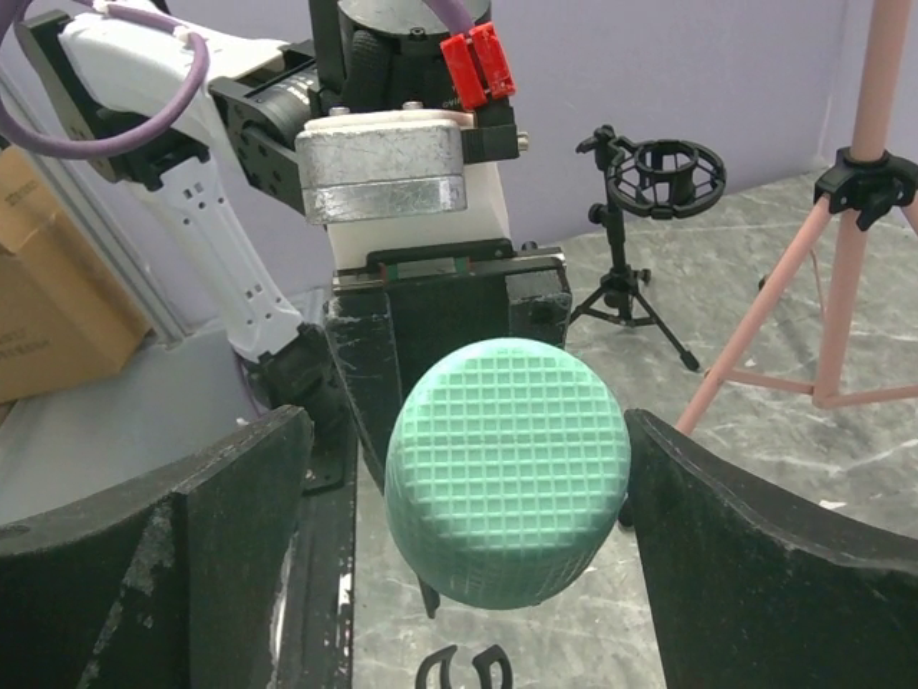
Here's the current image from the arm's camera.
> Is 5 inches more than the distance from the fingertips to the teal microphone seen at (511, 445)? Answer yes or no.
Yes.
